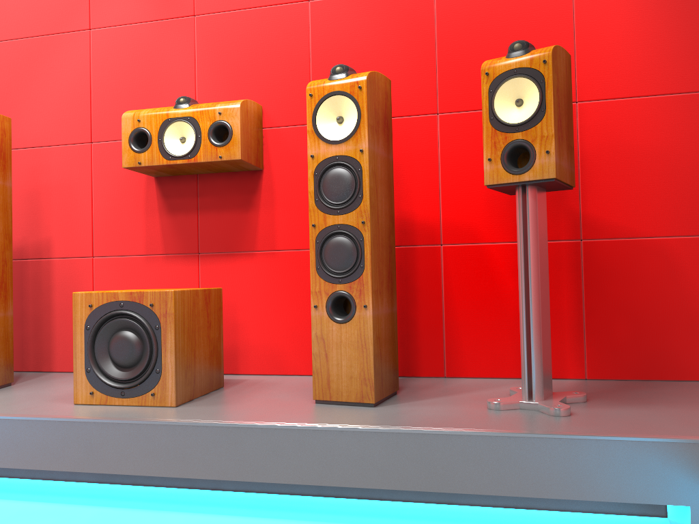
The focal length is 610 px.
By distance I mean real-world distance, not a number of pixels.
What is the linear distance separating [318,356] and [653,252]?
4.05ft

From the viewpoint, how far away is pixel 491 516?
5.22 ft

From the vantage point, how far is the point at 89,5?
105 inches

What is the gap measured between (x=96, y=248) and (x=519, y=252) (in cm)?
181

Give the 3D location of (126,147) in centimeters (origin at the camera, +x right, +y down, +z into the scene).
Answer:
(-86, -44, 234)

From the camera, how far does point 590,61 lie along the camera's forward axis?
218 centimetres

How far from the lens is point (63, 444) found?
5.70ft

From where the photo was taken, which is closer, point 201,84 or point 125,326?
point 125,326

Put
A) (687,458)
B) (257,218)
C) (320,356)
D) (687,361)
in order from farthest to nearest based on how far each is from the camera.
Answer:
(257,218) > (687,361) > (320,356) > (687,458)

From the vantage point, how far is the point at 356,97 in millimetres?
1822

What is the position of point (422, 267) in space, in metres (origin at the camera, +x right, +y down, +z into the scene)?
(0.28, 0.02, 2.30)

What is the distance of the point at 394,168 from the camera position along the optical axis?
7.66 feet

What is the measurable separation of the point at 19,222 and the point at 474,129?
203cm

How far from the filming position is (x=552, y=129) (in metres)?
1.65

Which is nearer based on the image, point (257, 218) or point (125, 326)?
point (125, 326)

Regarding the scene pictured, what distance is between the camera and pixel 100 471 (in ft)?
5.60

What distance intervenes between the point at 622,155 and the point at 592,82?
0.94 ft

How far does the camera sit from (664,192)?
212 centimetres

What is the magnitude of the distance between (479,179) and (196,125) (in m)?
1.08

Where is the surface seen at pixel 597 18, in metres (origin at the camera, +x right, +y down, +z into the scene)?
(0.89, -0.88, 2.18)

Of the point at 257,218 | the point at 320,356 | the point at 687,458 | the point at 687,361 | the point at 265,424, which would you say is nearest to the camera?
the point at 687,458

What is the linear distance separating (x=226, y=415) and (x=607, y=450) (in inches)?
39.5

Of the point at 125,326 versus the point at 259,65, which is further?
the point at 259,65
